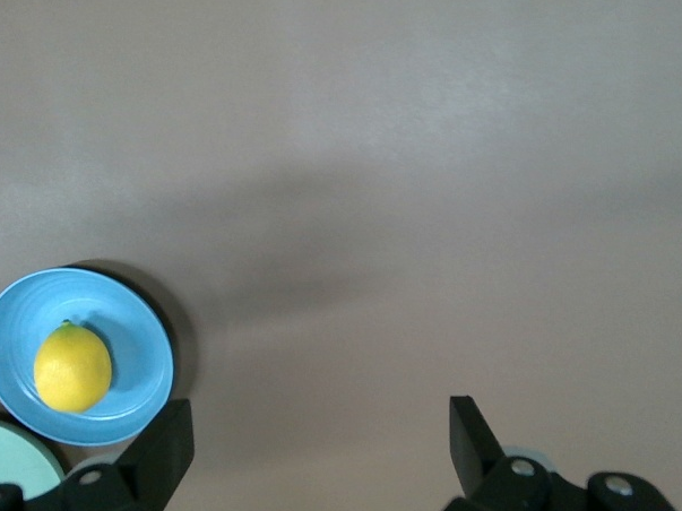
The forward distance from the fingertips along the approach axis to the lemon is 0.242 m.
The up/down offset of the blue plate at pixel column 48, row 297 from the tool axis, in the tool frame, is 0.029 m down.
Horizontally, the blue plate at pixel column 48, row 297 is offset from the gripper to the left.
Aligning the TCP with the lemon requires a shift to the left.
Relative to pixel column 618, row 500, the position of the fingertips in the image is higher.
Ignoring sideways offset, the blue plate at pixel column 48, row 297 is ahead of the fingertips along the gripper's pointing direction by 0.286 m.
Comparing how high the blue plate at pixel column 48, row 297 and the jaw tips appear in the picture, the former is higher.
